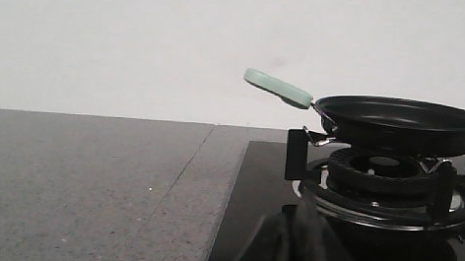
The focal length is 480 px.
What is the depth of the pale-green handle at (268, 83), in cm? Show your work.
Actual span ≈ 6.2 cm
Edges: (245, 72), (311, 105)
Span in pixels = sqrt((311 - 245)^2 + (105 - 72)^2) = 74 px
Depth = focal length * actual span / span in pixels = 480 * 6.2 / 74 = 40.2 cm
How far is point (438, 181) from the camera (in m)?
0.393
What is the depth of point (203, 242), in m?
0.368
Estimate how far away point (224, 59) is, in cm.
72.8
